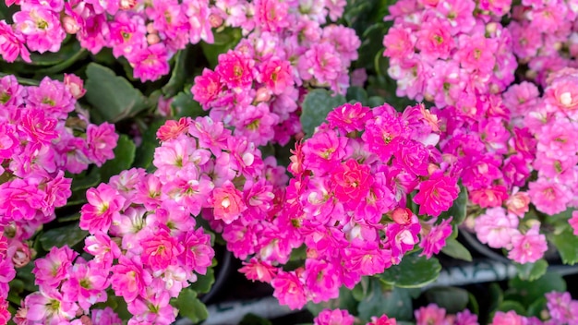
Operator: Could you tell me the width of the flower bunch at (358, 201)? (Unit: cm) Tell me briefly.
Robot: roughly 9.5 cm
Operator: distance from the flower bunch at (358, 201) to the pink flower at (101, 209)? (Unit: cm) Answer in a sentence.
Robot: That's roughly 10.3 cm.
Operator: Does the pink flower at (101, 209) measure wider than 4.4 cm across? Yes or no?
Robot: no
